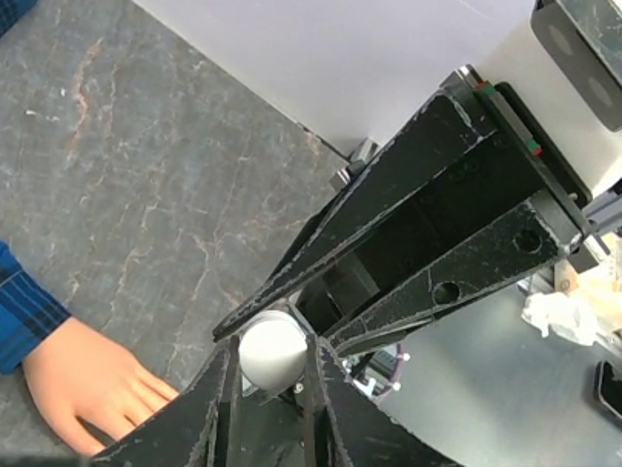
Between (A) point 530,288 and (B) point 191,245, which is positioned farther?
(A) point 530,288

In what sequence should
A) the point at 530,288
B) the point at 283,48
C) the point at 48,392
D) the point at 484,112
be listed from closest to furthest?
the point at 484,112
the point at 48,392
the point at 283,48
the point at 530,288

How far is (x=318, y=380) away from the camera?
11.2 centimetres

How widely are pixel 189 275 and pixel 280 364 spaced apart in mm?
481

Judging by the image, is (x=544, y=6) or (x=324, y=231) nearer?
(x=544, y=6)

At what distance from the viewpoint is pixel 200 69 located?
0.76 m

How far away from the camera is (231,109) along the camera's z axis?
2.452 feet

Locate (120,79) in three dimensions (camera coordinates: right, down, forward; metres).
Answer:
(-0.216, -0.174, 0.683)

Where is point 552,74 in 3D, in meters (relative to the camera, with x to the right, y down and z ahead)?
(0.075, -0.049, 0.195)

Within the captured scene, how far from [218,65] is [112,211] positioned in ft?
0.91

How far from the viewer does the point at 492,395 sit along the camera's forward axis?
731 mm

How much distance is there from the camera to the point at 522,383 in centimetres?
76.9

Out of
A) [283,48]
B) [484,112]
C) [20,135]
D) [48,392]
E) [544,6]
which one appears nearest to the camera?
[544,6]

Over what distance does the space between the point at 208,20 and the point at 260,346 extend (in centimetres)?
73.2

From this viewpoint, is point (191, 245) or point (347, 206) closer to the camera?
point (347, 206)

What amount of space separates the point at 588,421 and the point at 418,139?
0.74 m

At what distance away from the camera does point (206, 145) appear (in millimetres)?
700

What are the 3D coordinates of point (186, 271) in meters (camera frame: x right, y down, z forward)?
(-0.126, 0.038, 0.602)

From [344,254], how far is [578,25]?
0.11 m

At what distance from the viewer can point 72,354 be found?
466 mm

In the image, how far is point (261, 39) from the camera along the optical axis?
2.574 ft

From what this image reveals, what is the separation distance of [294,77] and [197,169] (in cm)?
21.7

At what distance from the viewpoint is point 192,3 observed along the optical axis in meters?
0.78
